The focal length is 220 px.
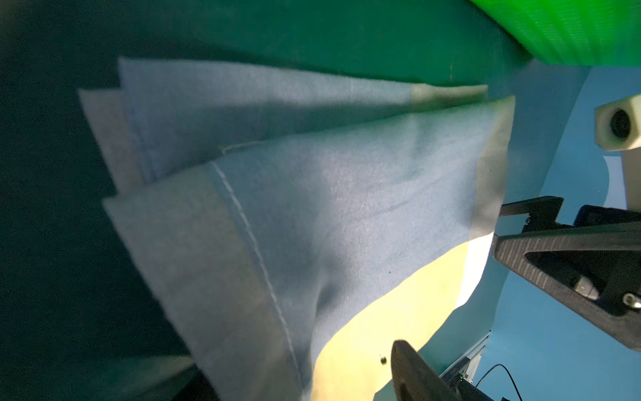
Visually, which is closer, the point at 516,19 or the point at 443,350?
the point at 516,19

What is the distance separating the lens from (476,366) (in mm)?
601

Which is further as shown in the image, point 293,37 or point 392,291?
point 392,291

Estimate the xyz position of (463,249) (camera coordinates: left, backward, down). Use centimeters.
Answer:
(-12.9, -19.9, 3.6)

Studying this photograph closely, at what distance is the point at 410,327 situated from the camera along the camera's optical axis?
0.598 feet

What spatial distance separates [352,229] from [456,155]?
86 millimetres

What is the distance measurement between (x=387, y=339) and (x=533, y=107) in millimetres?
293

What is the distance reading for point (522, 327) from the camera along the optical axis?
21.29 inches

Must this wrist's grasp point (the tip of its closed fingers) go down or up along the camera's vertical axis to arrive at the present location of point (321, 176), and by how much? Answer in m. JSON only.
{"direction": "up", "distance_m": 0.060}

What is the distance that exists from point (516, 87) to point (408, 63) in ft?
0.57

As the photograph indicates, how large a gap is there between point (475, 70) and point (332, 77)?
12.7 cm

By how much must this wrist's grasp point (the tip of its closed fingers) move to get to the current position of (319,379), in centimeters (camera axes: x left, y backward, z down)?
(-0.1, -2.7, 3.8)

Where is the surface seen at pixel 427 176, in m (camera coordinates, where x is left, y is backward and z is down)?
(-0.059, -0.119, -0.015)

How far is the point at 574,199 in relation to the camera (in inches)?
18.33

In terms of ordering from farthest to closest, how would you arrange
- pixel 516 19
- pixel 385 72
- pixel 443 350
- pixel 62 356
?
pixel 443 350 → pixel 516 19 → pixel 385 72 → pixel 62 356

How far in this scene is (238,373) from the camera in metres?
0.07

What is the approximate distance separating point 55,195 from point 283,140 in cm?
5.6

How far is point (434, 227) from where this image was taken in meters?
0.15

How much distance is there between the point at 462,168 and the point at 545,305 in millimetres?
601

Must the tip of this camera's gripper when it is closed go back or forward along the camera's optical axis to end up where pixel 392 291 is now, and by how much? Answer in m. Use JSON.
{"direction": "forward", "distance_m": 0.056}

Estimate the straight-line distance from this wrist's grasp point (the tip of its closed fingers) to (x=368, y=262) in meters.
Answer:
0.04

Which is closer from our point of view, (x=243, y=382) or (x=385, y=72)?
(x=243, y=382)

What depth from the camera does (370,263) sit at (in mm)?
113

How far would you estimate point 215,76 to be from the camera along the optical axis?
0.06 meters

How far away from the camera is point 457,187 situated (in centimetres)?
15.9

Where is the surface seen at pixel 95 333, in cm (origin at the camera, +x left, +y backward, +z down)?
(6.4, -6.4, 3.4)

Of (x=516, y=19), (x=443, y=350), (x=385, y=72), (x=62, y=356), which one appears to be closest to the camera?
(x=62, y=356)
